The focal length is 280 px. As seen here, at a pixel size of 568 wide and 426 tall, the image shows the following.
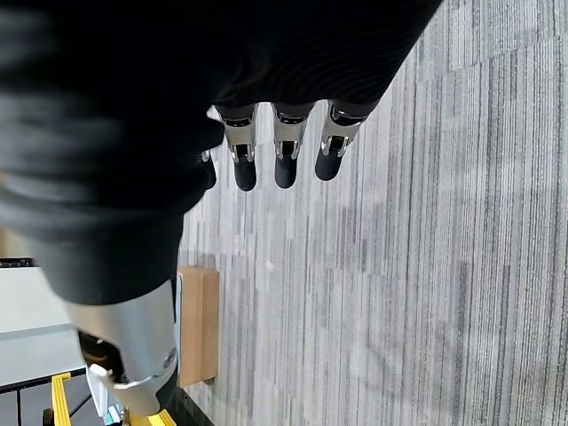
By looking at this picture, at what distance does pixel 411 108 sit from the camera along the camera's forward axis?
0.543 meters

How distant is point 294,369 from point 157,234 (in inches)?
33.24

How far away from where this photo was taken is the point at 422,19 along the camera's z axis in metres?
0.062

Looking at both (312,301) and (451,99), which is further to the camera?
(312,301)

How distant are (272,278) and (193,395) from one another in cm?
74.6

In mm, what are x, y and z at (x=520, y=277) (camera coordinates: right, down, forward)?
(387, 79, 434)

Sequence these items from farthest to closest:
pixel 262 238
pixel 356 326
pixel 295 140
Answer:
pixel 262 238 > pixel 356 326 > pixel 295 140

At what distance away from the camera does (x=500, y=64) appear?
444 millimetres

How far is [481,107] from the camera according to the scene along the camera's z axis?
0.465m

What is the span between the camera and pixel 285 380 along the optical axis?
820 mm

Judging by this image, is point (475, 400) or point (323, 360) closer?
point (475, 400)

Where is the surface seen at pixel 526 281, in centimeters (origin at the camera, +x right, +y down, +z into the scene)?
(39.3, 8.5, 42.9)

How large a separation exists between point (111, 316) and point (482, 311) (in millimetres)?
580

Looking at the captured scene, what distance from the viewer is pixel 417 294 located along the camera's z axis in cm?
54.4

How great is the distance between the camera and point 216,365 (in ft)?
3.452

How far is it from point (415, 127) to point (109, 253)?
1.986 feet

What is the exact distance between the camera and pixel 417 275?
0.542 metres

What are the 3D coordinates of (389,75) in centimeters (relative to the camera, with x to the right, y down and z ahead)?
(3.3, -4.2, 7.9)

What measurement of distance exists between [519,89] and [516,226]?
0.213 m

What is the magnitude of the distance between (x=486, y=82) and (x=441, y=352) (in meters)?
0.476

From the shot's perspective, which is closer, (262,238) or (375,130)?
(375,130)

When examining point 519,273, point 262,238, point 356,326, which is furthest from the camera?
point 262,238

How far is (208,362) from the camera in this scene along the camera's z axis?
1031mm
